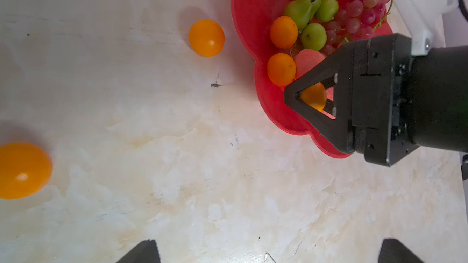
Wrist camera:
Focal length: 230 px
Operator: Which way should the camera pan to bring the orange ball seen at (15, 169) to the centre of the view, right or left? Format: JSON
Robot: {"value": "left"}
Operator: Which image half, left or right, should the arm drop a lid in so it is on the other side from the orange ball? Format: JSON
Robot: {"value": "right"}
